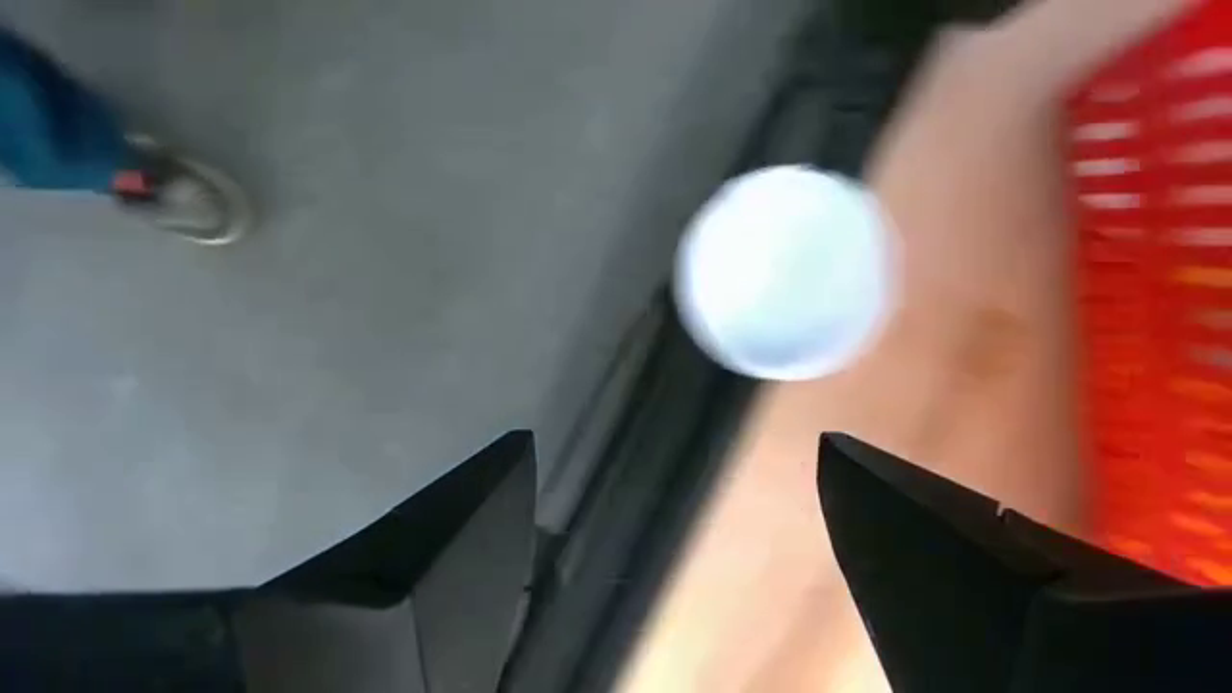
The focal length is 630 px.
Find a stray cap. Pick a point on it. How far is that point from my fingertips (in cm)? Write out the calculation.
Where the fingertips would meet: at (687, 454), depth ≈ 10.9 cm
Stray cap: at (790, 270), depth ≈ 13.0 cm
Forward = object depth - fingertip depth = 13.0 - 10.9 = 2.1 cm
Right of the fingertips ≈ 2.3 cm
Down from the fingertips ≈ -3.5 cm
Straight-line distance = √(forward² + right² + down²) = √(2.1² + 2.3² + (-3.5)²) = 4.7 cm
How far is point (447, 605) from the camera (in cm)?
6.7
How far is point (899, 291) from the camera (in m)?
0.141
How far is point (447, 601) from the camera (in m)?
0.067
